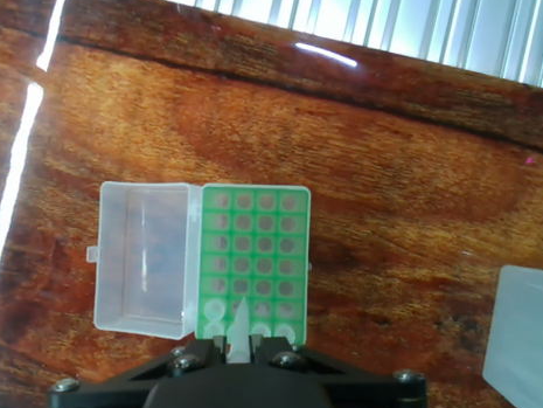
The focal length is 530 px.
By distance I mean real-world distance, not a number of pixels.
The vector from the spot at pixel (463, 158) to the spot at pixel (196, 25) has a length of 0.308 meters.
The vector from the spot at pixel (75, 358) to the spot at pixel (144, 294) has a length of 0.118 meters.
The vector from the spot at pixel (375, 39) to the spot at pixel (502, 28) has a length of 0.131 meters.
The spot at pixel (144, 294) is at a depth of 0.498 meters.
